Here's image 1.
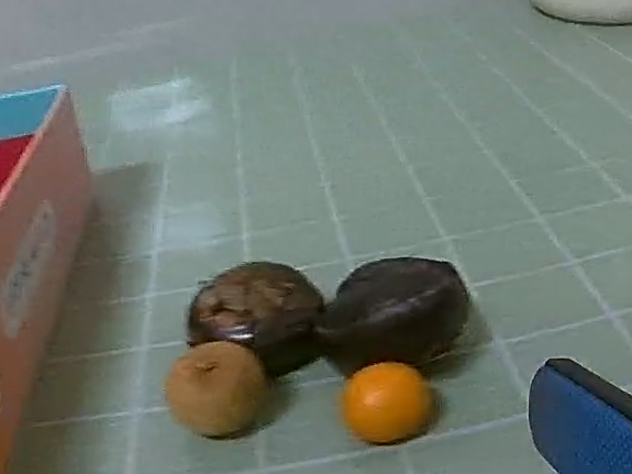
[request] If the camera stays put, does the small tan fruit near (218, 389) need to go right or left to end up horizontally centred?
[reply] right
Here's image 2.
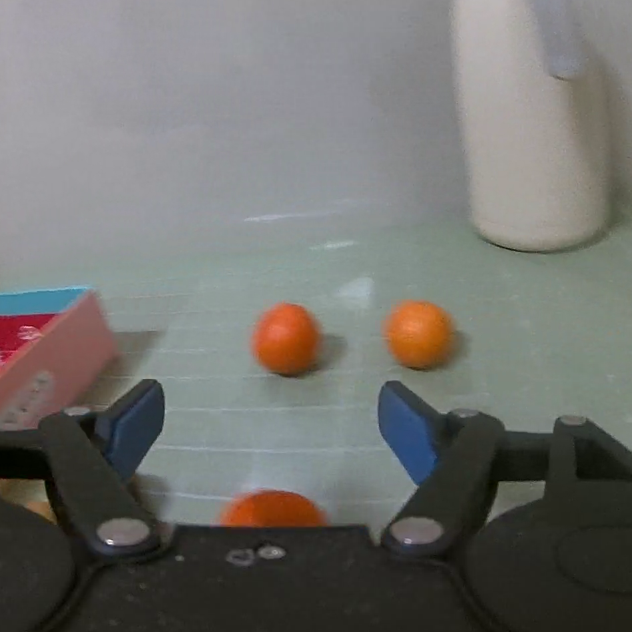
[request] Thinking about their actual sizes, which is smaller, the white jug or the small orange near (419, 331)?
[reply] the small orange
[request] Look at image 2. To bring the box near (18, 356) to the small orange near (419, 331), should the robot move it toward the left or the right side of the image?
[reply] right
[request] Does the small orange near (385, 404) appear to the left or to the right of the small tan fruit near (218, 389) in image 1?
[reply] right
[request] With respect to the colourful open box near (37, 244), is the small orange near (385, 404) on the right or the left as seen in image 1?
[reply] right
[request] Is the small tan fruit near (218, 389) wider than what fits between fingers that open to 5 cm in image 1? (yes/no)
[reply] no
